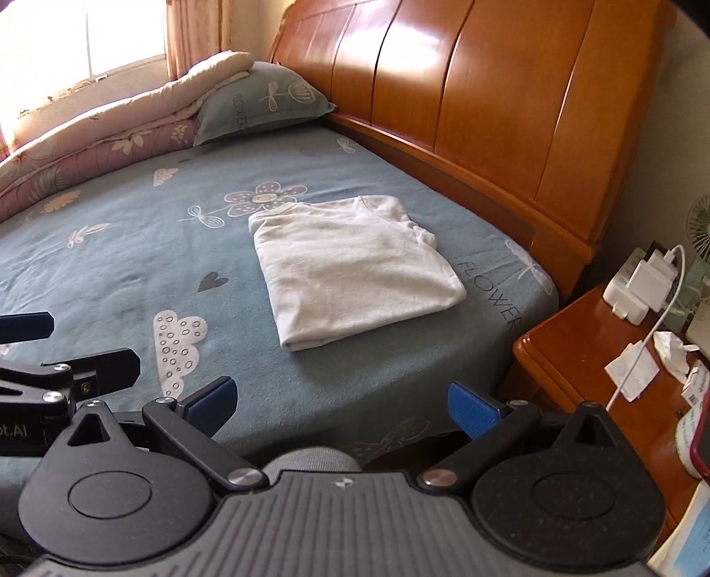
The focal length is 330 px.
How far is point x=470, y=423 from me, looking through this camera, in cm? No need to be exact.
11cm
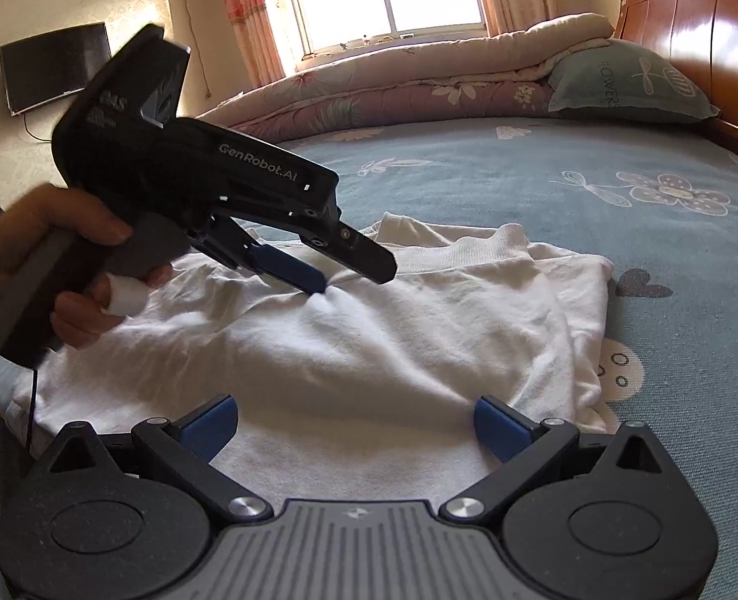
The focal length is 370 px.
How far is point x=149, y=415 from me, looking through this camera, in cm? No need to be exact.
18cm
